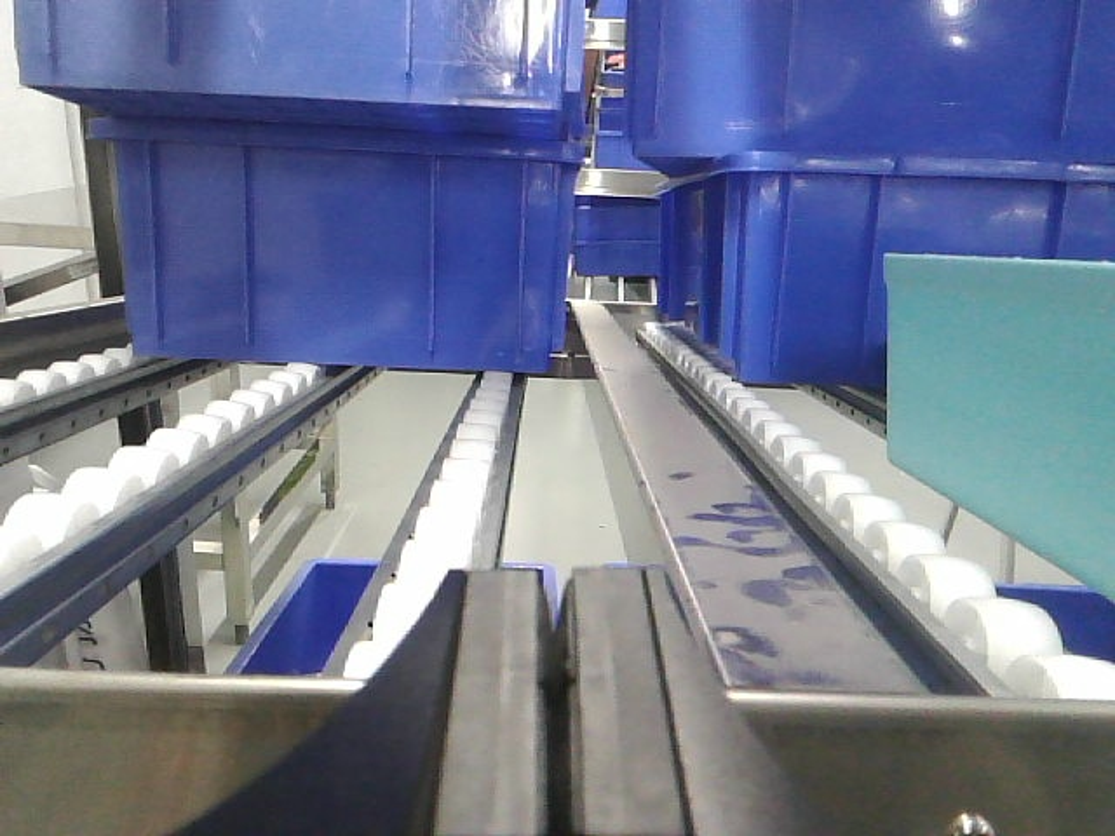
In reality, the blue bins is 17.5 cm wide.
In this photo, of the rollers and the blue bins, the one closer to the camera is the rollers.
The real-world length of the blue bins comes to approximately 31.1 cm.
